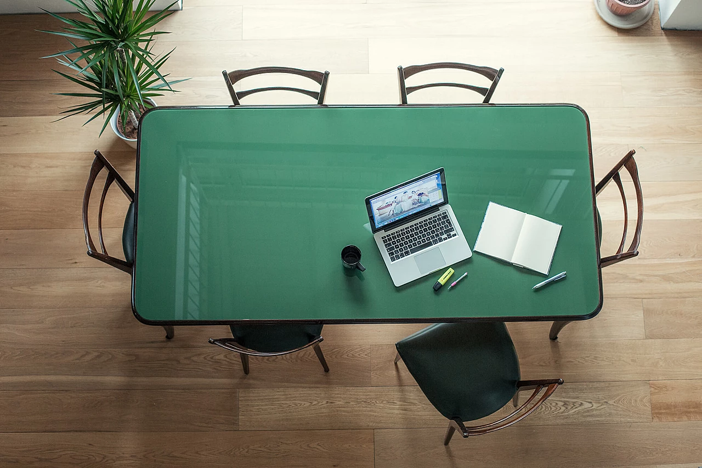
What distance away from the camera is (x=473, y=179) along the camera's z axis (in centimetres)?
214

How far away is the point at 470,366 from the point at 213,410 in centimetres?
125

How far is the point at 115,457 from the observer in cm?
249

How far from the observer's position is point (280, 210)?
2104mm

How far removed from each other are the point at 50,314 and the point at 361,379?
5.26ft

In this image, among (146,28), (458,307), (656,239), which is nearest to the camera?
(458,307)

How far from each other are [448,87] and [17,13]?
8.58 ft

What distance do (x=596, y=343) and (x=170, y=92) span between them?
105 inches

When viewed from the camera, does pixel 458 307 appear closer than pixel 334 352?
Yes

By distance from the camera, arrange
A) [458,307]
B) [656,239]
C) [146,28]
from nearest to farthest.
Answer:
[458,307] → [146,28] → [656,239]

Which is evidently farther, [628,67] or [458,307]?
[628,67]

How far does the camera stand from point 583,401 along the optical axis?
2564 mm

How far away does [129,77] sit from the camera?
8.16 feet

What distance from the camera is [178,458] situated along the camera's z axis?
2492 mm

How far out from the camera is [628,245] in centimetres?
281

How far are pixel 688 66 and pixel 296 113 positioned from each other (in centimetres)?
242

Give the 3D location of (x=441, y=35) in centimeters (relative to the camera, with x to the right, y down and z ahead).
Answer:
(54, -118, 318)

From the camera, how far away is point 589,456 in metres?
2.49

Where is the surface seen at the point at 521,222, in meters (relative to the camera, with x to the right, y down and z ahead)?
(0.67, -0.05, 2.08)

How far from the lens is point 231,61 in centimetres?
312

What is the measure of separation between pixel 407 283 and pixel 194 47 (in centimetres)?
207

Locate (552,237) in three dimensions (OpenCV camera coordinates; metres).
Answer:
(0.78, 0.01, 2.06)

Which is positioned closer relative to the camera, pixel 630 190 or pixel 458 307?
pixel 458 307
